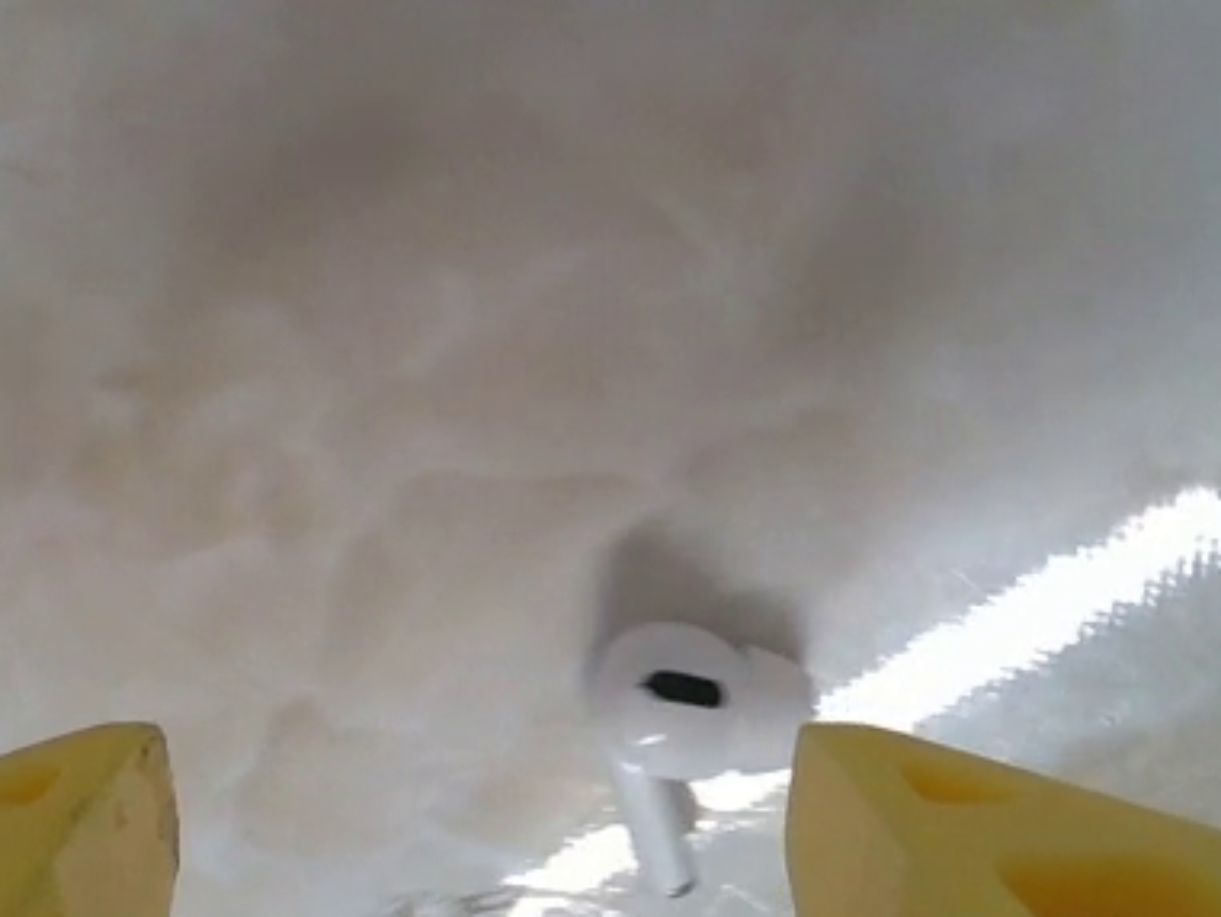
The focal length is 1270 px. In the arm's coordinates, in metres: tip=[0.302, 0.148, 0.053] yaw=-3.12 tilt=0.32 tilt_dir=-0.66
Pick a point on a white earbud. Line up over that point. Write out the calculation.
White earbud: at (684, 703)
Going straight down, the gripper lands at: (582, 542)
Gap right in the picture ≈ 0.012 m
Gap up in the picture ≈ -0.014 m
Picture right, in the arm's axes = (cos(yaw), sin(yaw)) = (cos(-3.12), sin(-3.12)) = (-1.000, -0.022)
Picture up, in the arm's axes = (-sin(yaw), cos(yaw)) = (0.022, -1.000)
Move = gap right · picture right + gap up · picture up = 0.012 · (-1.000, -0.022) + (-0.014) · (0.022, -1.000) = (-0.012, 0.014) m
Goal = tip + move = (0.302, 0.148) + (-0.012, 0.014) = (0.290, 0.162) m
Distance to move = √((-0.012)² + 0.014²) = 0.018 m
Lined up before moving (within 0.02 m)? 0.018 < 0.02, so yes
